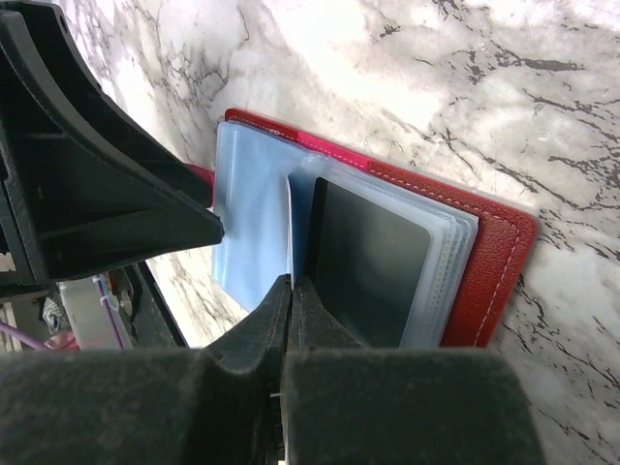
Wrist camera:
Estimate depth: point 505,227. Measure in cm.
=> 10.5cm
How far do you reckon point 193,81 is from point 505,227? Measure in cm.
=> 19.8cm
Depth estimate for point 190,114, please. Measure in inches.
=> 9.4in
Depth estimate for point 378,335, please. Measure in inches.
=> 5.4in
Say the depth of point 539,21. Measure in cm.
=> 9.3cm
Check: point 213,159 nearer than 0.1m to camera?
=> no
